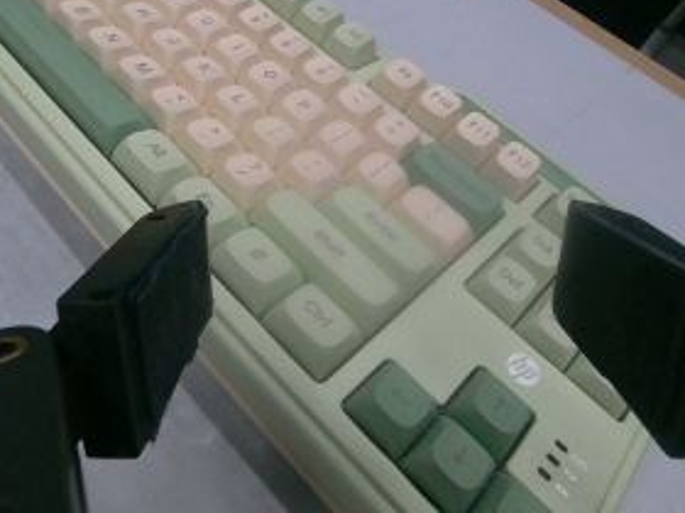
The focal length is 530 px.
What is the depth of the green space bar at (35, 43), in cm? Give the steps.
Physical size ≈ 1.8 cm
Edges: (18, 60), (55, 25)
Size in pixels = √((55 - 18)² + (60 - 25)²) = 51 px
Depth = focal length · physical size / size in pixels = 530 · 1.8 / 51 = 18.7 cm
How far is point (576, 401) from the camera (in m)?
0.15
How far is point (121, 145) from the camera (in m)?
0.16
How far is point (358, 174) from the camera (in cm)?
17.8
